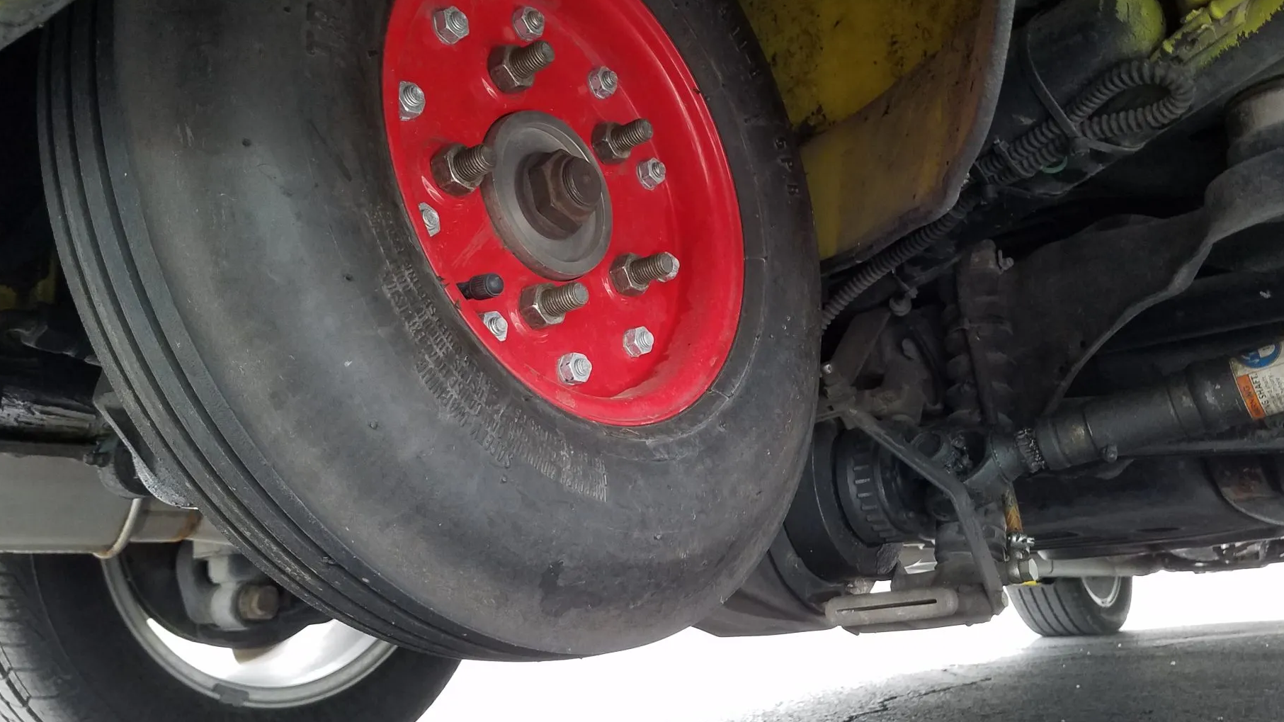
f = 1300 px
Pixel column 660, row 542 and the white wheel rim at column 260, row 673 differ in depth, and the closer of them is pixel column 660, row 542.
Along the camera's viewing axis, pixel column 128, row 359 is 0.90 metres out.
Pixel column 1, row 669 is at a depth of 1.56 metres.
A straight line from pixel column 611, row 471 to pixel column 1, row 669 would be 0.97 metres long.
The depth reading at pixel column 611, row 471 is 1.04 metres.
